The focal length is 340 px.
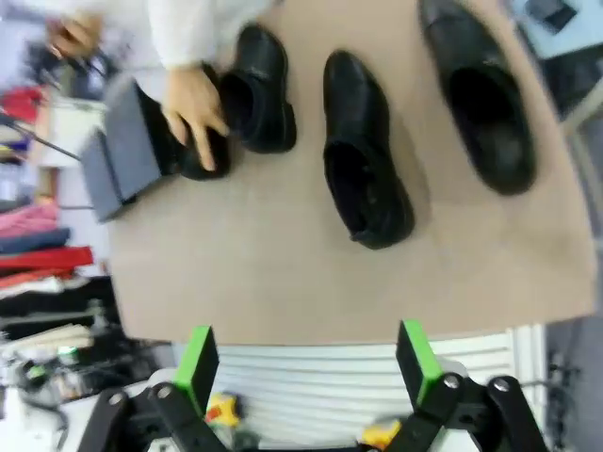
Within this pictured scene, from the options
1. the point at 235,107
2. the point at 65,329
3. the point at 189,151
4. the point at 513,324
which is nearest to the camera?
the point at 513,324

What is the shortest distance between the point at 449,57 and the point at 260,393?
32.29 inches

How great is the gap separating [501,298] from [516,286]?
2.3 cm

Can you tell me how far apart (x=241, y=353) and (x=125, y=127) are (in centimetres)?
62.7

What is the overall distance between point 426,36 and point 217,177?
42.9 cm

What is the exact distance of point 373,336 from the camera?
0.454 m

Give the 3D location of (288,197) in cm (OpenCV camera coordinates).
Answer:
(-2.0, -5.4, 53.0)

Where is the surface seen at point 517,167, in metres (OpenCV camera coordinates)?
(0.198, -0.060, 0.267)

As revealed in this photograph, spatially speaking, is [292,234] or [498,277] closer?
[498,277]

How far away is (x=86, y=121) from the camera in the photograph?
8.381ft

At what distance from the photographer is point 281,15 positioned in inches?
20.59

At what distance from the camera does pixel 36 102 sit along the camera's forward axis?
8.692ft

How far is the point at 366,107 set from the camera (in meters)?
0.382

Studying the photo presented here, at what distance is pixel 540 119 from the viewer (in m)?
0.302

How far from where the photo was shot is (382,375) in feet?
1.951

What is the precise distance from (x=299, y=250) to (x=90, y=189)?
754mm

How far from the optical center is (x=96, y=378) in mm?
2747

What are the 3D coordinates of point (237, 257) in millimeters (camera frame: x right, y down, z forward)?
(-116, 46, 613)

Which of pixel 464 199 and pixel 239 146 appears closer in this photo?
pixel 464 199

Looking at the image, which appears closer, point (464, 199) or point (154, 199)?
point (464, 199)

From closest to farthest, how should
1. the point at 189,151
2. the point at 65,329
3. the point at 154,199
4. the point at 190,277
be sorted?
the point at 189,151, the point at 190,277, the point at 154,199, the point at 65,329

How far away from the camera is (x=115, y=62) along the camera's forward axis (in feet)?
9.759

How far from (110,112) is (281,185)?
52.5cm
